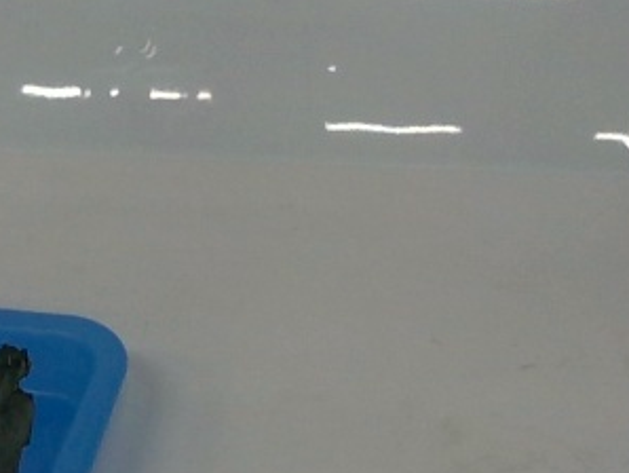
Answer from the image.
the spot at pixel (x=267, y=161) depth - 59.5 cm
the spot at pixel (x=554, y=96) or the spot at pixel (x=142, y=300) farther away - the spot at pixel (x=554, y=96)
range the spot at pixel (x=267, y=161) to the spot at pixel (x=499, y=58) - 18.0 cm
the spot at pixel (x=252, y=32) vs the spot at pixel (x=313, y=252) farther - the spot at pixel (x=252, y=32)
farther from viewpoint the spot at pixel (x=499, y=58) vs the spot at pixel (x=68, y=214) - the spot at pixel (x=499, y=58)
point-to-point distance the spot at pixel (x=68, y=214)–the spot at pixel (x=252, y=32) - 18.3 cm
